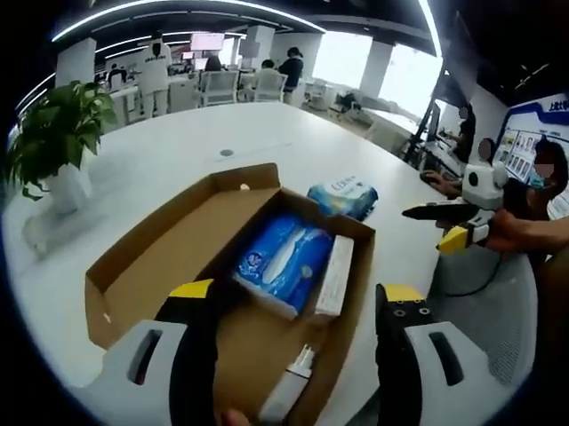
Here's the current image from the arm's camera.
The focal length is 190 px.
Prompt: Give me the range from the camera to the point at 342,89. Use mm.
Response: Approx. 4477 mm

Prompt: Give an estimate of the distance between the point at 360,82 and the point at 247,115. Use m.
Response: Approx. 4.917 m

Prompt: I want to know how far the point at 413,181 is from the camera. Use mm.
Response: Approx. 629 mm

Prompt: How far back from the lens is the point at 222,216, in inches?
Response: Approx. 9.6 in

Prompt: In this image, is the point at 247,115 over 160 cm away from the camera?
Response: No

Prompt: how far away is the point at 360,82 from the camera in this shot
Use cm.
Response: Approx. 412.3 cm

